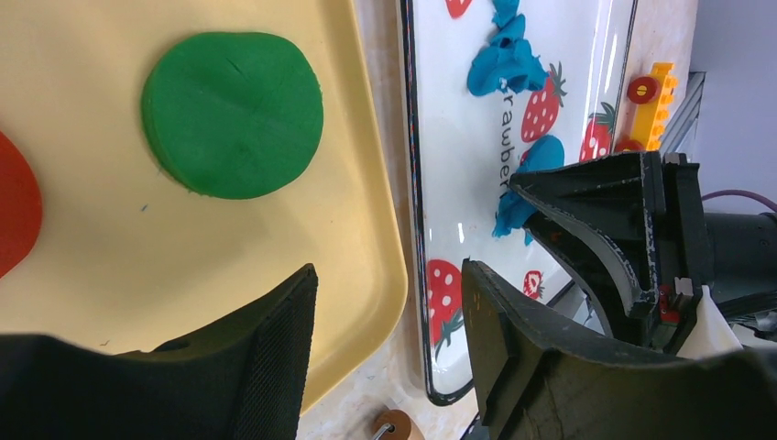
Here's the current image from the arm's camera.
The green disc @ (234,114) width?
a. 6.4 centimeters b. 13.4 centimeters
-> a.
Kindly provide the distance between the yellow tray @ (183,266) and the red disc @ (13,206).
a. 16.5 centimeters b. 29.8 centimeters c. 9.1 centimeters d. 5.0 centimeters
-> d.
Which is farther from the spot the photo was taken from, the yellow tray or the red disc @ (13,206)?
a. the yellow tray b. the red disc
-> a.
